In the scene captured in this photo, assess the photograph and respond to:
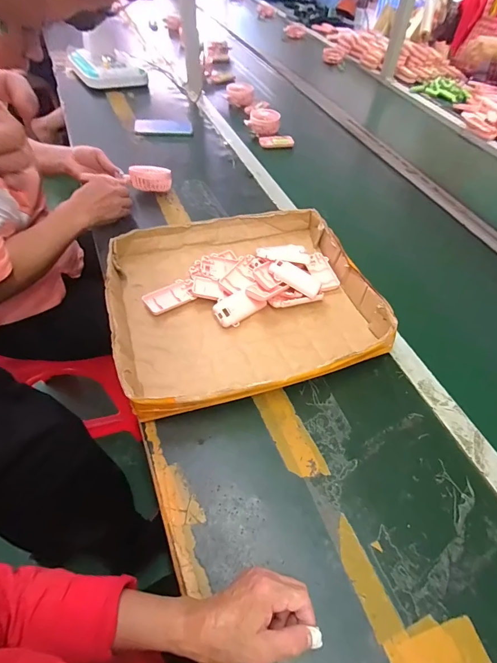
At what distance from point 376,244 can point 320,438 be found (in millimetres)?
664

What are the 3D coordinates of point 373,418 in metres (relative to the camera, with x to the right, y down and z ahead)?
(0.183, 0.129, 0.492)

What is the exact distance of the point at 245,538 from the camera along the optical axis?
39.2 centimetres

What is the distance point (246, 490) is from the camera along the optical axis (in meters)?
0.428

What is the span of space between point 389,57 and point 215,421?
1468mm

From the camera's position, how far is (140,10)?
1683mm

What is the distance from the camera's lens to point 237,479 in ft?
1.430

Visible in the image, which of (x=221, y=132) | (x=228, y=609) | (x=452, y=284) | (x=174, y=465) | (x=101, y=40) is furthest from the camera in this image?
(x=101, y=40)

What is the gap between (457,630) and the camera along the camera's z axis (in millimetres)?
336

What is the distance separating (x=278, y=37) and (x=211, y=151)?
1077mm

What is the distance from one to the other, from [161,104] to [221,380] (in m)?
0.991

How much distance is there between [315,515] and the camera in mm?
407

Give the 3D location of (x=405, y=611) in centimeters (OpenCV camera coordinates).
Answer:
(16.9, 30.2, 34.6)

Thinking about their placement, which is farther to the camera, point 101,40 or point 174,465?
point 101,40

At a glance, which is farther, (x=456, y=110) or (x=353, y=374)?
(x=456, y=110)

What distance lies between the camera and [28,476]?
17.91 inches

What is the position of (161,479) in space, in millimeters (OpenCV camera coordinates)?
(-106, 185, 431)

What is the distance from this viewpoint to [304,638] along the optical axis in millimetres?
298

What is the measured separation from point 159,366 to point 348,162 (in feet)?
2.497

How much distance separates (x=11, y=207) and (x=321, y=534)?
26.08 inches

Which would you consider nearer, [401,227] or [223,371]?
[223,371]

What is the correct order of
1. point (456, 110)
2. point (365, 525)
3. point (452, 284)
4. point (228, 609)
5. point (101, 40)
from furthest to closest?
point (101, 40), point (456, 110), point (452, 284), point (365, 525), point (228, 609)

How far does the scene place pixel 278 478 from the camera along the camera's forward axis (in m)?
0.437
